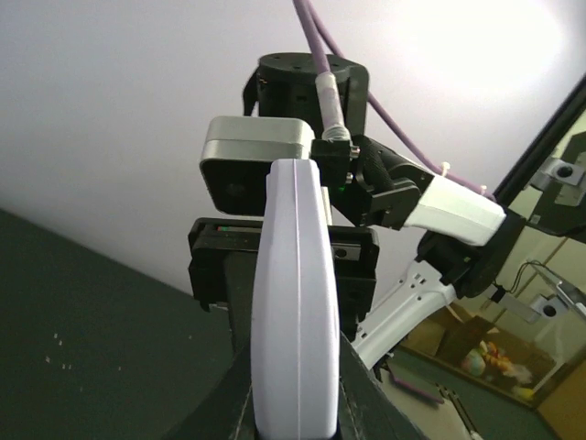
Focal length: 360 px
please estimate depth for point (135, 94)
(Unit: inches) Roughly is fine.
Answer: approximately 25 in
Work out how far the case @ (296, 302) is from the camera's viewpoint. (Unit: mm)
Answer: approximately 65 mm
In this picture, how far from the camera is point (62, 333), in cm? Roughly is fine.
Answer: approximately 49 cm
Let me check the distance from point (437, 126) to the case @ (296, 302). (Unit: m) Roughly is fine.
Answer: approximately 0.71 m
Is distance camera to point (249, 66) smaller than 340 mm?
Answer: no
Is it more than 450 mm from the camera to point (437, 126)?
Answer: yes
